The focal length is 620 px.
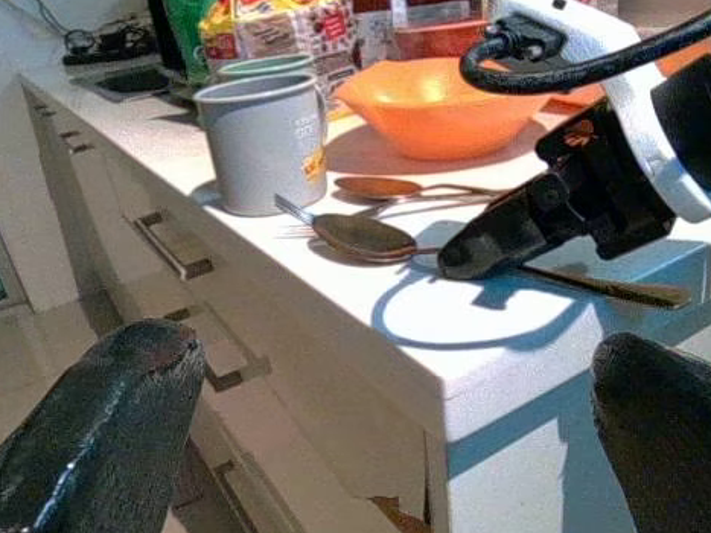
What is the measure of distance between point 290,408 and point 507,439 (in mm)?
235

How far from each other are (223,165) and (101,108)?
0.58 metres

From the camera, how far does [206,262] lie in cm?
54.0

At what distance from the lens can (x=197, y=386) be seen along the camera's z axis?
9.9 centimetres

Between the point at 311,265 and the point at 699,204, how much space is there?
193 mm

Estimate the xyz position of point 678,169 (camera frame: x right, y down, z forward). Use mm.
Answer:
(113, -34, 220)

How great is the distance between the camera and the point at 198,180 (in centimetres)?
52.9

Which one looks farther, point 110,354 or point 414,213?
point 414,213

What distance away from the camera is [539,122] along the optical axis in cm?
53.5

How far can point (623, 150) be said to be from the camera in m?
0.23

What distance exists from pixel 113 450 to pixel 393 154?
0.46 metres

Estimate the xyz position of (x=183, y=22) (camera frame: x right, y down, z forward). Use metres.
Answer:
(-0.178, -0.252, 0.651)

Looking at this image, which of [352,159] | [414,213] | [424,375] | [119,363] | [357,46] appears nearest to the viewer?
[119,363]

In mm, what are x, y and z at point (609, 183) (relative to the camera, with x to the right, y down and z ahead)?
(97, -31, 239)

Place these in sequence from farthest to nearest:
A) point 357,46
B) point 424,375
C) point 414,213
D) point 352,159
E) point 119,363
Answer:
1. point 357,46
2. point 352,159
3. point 414,213
4. point 424,375
5. point 119,363

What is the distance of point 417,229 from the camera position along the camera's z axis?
0.37 meters

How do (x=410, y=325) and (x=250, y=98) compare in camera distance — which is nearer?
(x=410, y=325)

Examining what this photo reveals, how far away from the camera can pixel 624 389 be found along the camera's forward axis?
0.09 meters

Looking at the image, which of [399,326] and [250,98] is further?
[250,98]

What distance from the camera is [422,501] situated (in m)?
0.33

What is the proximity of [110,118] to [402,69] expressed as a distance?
472mm

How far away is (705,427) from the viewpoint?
7.2 centimetres

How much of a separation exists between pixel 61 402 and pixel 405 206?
34.2 centimetres
